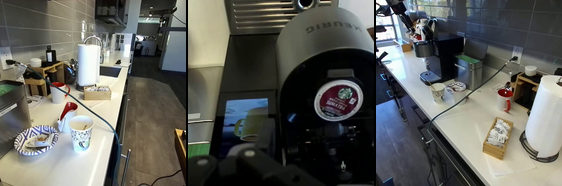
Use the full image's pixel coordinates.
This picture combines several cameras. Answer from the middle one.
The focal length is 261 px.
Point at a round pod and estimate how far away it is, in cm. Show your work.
Location: (339, 100)
Edges: (314, 107), (362, 93)
Span in the image = √((362 - 314)² + (107 - 93)²) = 50 px
Actual span ≈ 5.0 cm
Distance = focal length × actual span / span in the image = 261 × 5.0 / 50 = 26.1 cm
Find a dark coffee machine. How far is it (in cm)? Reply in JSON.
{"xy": [321, 34], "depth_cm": 25.3}
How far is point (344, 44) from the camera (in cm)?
23.7
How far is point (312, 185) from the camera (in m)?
0.088
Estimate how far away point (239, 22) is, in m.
0.471
